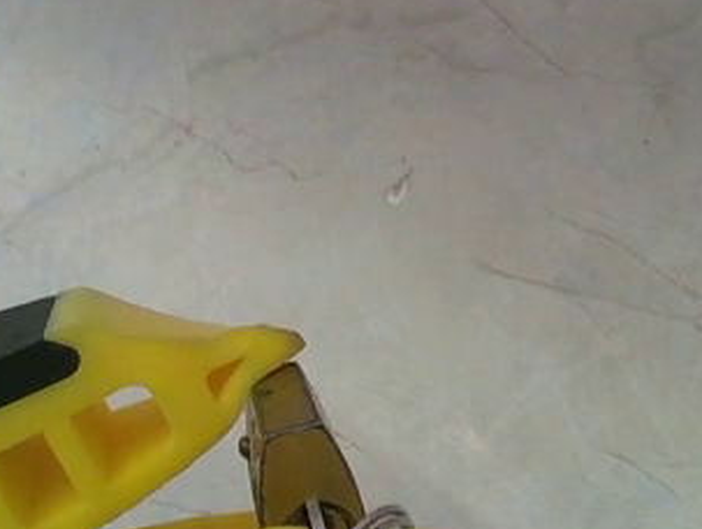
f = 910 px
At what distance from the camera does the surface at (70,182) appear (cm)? 34.1 centimetres
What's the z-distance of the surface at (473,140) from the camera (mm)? 226 millimetres
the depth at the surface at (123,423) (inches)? 4.8 inches
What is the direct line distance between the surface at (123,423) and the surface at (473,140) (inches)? 5.2 inches
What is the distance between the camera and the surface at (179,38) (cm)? 29.9 centimetres
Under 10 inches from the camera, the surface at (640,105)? yes
